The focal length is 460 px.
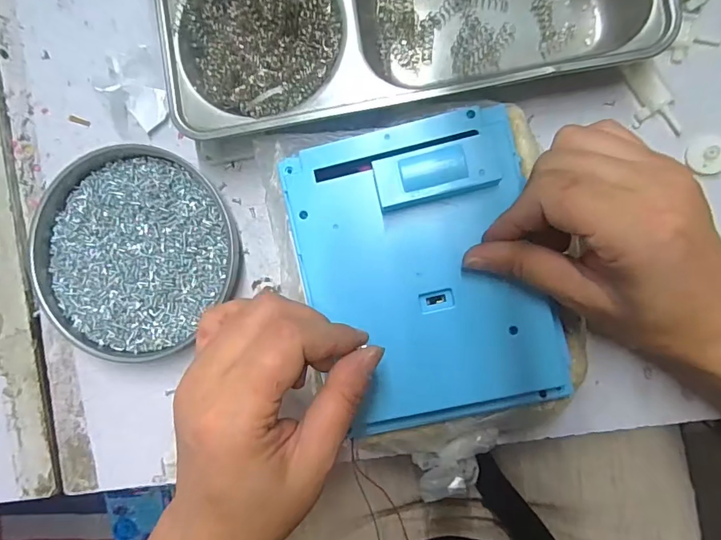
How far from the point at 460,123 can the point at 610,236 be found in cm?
9.7

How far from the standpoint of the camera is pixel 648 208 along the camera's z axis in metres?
0.173

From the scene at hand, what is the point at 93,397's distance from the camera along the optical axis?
1.058ft

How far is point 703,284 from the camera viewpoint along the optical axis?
0.604ft

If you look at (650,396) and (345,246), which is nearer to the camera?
(345,246)

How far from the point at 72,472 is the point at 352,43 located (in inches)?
13.61

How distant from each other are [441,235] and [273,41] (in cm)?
15.5

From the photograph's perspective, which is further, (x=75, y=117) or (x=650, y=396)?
(x=75, y=117)

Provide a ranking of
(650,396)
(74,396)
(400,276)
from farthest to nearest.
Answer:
(74,396), (650,396), (400,276)

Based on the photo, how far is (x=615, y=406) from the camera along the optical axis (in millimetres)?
283

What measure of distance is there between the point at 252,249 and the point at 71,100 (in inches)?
6.70

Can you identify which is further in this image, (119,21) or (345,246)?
(119,21)

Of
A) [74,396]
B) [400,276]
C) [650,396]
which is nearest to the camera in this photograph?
[400,276]

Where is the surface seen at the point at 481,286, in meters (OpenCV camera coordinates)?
(0.062, 0.009, 0.236)

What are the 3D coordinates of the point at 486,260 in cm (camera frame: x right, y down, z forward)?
(5.9, -0.5, 21.7)

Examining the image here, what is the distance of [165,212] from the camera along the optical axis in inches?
12.10

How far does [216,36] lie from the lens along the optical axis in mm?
271

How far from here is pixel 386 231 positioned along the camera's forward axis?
0.240 metres

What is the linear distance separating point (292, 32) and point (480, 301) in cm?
19.1

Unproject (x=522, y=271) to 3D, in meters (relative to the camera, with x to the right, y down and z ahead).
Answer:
(0.075, 0.001, 0.214)

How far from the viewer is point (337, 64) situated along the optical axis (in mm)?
268

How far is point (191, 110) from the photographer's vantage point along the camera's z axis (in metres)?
0.271

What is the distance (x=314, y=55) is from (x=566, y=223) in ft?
0.575
